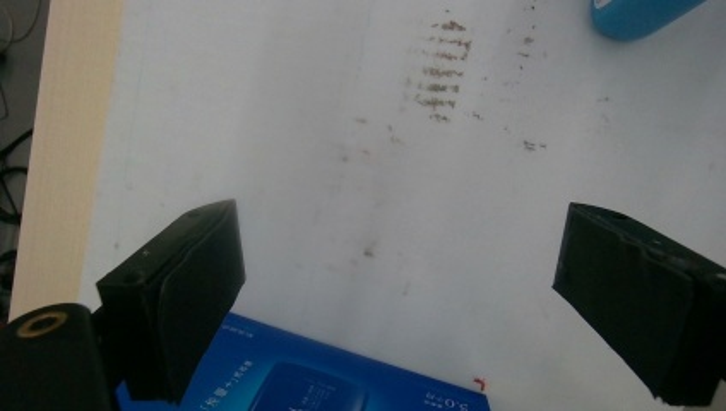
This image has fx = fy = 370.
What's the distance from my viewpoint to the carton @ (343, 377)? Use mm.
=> 263
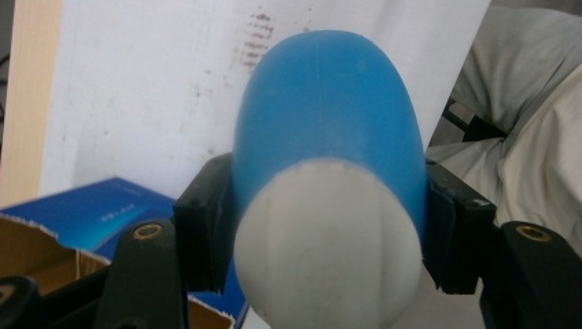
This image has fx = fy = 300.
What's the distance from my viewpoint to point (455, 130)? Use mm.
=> 821
